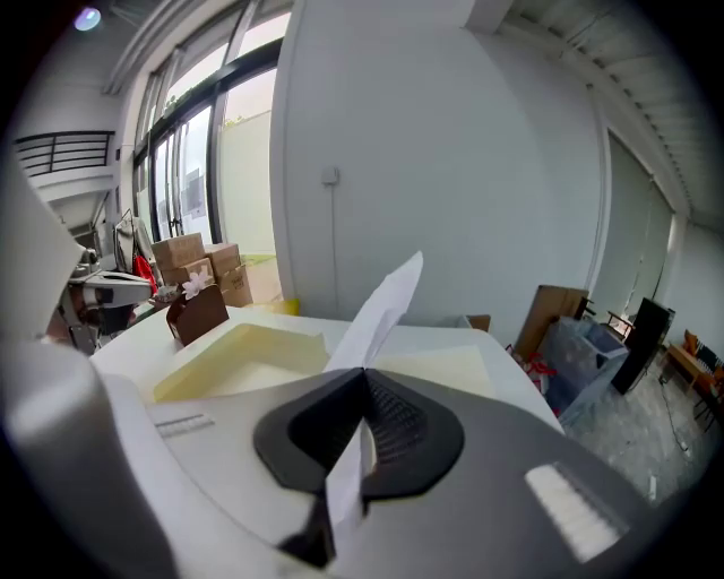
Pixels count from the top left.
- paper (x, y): <385, 304>
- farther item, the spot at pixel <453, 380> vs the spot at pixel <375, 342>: The spot at pixel <453, 380>.
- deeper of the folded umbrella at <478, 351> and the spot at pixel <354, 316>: No folded umbrella in view.
